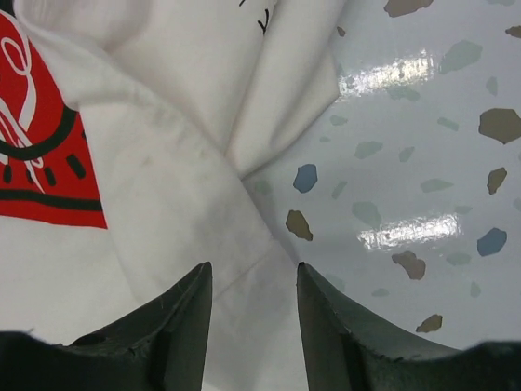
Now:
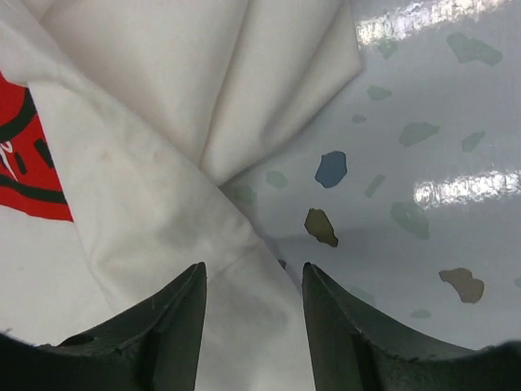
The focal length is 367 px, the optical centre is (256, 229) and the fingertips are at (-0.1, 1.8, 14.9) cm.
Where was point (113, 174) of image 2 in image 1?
[152, 178]
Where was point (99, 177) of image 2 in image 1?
[138, 181]
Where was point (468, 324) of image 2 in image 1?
[417, 297]
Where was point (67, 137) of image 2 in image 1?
[115, 147]
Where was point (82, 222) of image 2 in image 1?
[116, 225]
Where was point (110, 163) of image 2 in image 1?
[151, 167]
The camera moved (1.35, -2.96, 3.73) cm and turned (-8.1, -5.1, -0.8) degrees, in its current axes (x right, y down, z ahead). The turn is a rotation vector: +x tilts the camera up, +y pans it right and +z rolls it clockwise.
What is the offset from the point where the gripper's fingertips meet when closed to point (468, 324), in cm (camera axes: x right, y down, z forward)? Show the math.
Match in image 1: (417, 297)
Lens distortion: small
Without the rotation = (417, 297) rotated by (8.1, 5.1, 0.8) degrees = (454, 249)
Parallax in y = 249 - 324 = -75 px
Pixels from centre = 249 - 229 = 20 px
Depth = (focal length * move down - pixels from centre * move ahead) / parallax = (367 * (-2.96) - 20 * 3.73) / (-75) = (-1086.32 - 74.6) / (-75) = -1160.92 / (-75) = 15.5 cm
Right of the camera ~ 9.1 cm
Down from the camera ~ 4.1 cm
From the fingertips = (right, down, depth) - fingertips = (9.1, 4.1, 15.5) - (-0.1, 1.8, 14.9) = (9.2, 2.3, 0.6) cm
Between the fingers? no
